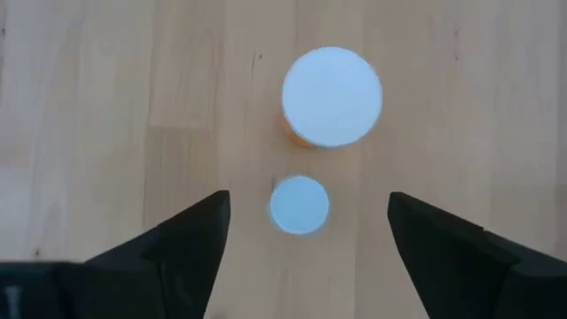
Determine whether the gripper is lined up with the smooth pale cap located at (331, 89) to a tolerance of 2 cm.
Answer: no
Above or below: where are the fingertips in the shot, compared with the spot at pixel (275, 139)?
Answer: below
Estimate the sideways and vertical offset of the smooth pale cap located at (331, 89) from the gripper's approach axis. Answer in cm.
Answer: right by 1.1 cm, up by 3.9 cm
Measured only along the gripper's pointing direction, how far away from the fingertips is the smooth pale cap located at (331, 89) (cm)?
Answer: approximately 3.3 cm
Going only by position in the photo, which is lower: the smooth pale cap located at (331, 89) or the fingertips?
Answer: the fingertips
